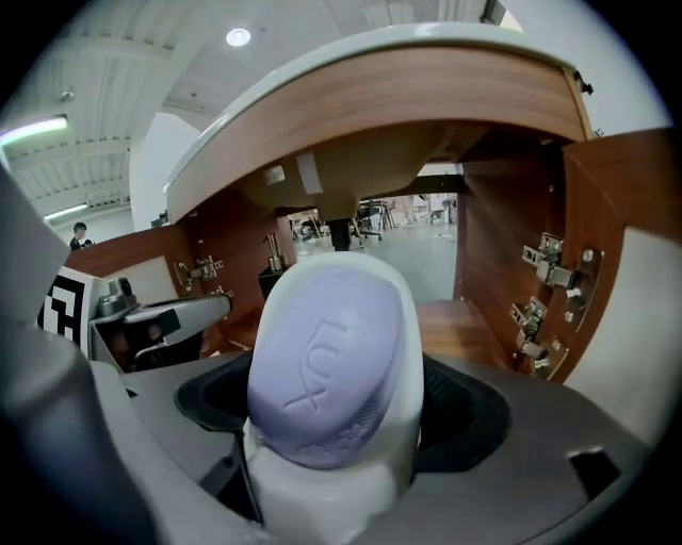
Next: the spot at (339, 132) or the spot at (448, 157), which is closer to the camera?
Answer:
The spot at (339, 132).
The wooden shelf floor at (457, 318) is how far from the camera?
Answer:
0.28m.
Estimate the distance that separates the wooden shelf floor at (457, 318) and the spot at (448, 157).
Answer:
0.37m.
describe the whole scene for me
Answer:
a fisheye view looks into an open wooden cabinet under a sink, with metal hinges on both sides and a dark pump bottle inside. a light purple object with raised lettering is up close in front of the camera. the back of the cabinet is open, showing a bright room with chairs, and there are lights on the ceiling above.
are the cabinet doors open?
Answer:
yes, they're open
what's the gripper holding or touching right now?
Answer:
a purple bar of soap
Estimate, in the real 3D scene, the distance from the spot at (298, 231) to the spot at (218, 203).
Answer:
4.06m.
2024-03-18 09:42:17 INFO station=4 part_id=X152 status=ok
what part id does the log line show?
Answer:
X152
